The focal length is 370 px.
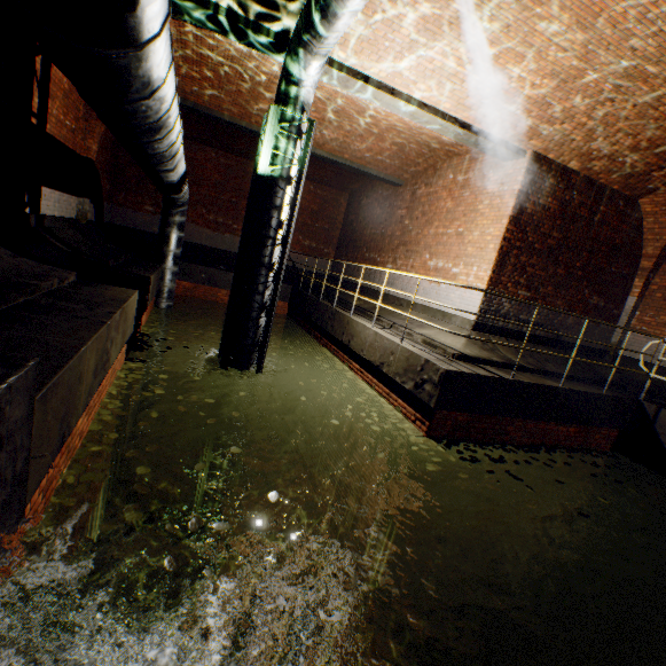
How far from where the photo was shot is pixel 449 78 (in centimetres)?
642

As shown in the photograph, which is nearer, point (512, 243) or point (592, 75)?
point (592, 75)

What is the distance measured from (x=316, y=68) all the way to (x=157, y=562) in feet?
29.1

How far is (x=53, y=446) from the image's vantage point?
242 cm

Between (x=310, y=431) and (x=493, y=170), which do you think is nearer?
(x=493, y=170)

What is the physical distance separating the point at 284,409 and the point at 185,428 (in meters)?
3.44

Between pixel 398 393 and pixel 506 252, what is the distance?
14.0 feet

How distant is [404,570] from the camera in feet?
22.0

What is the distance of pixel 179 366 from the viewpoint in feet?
46.3

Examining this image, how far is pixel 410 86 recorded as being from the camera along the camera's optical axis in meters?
6.73

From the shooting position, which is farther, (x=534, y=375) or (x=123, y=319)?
(x=534, y=375)

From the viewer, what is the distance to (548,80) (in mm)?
6126

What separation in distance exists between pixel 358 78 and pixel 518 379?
5946 millimetres

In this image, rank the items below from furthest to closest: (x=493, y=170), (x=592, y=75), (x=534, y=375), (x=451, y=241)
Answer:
1. (x=451, y=241)
2. (x=493, y=170)
3. (x=534, y=375)
4. (x=592, y=75)

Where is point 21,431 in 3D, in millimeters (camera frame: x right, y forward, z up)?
(-1548, 1752, -491)

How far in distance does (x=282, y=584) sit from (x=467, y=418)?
4.75 metres

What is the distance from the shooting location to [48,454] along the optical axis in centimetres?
235

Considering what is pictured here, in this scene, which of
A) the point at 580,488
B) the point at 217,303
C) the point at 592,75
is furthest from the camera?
the point at 217,303

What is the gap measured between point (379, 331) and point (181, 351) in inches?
361

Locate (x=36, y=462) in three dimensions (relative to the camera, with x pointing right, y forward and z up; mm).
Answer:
(-1789, 2123, -782)

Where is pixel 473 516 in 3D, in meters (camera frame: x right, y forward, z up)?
(2.68, 7.00, -3.52)

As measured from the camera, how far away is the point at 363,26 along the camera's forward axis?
5.66 metres

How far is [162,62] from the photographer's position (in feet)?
6.30
